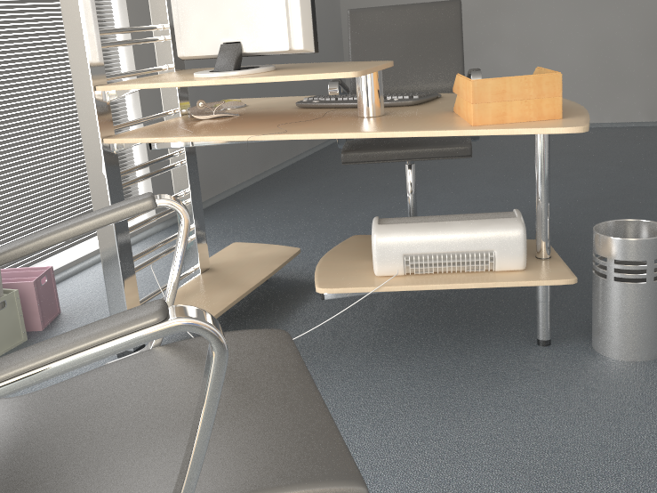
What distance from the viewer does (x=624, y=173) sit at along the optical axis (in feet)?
15.1

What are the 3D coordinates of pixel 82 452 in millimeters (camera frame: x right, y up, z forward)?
(-320, -267, 1022)

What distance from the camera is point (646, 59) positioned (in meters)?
5.94

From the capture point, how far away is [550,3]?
6.05 meters

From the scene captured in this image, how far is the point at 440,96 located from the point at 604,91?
3931 millimetres

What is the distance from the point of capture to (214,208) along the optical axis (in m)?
4.56

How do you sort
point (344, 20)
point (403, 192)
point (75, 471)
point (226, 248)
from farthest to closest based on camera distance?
point (344, 20), point (403, 192), point (226, 248), point (75, 471)

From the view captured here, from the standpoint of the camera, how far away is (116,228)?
8.06 ft

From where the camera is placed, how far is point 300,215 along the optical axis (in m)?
4.24

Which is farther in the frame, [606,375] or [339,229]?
[339,229]

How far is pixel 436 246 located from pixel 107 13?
2.41m

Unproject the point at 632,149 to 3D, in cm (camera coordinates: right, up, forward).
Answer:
(201, 64, 525)

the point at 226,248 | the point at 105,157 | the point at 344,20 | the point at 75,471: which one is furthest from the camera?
the point at 344,20

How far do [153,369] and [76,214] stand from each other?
8.72 feet

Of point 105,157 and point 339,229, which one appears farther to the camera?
point 339,229

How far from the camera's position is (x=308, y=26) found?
2205 millimetres

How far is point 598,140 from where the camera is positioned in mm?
5657

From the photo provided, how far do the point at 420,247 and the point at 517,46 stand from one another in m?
4.45

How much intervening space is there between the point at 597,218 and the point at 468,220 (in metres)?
1.71

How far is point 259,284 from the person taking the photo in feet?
9.23

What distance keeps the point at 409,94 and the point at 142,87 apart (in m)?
0.87

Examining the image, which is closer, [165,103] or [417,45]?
[165,103]

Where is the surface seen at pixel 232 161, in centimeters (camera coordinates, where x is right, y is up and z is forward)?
(-61, 54, 495)
